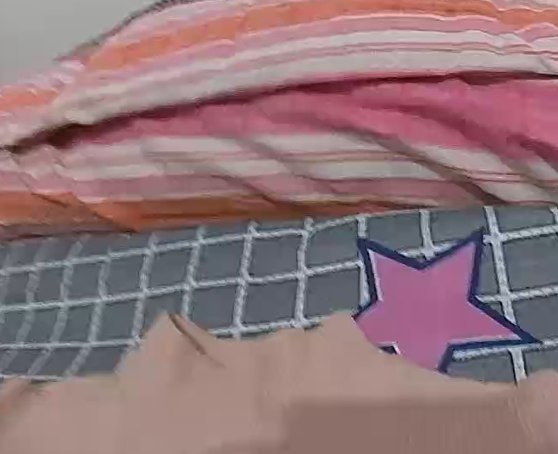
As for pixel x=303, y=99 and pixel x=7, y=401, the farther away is pixel x=303, y=99.
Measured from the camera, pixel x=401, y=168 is 36 centimeters away.
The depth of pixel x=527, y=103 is 31 centimeters.
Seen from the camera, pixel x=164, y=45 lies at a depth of 44 centimeters.
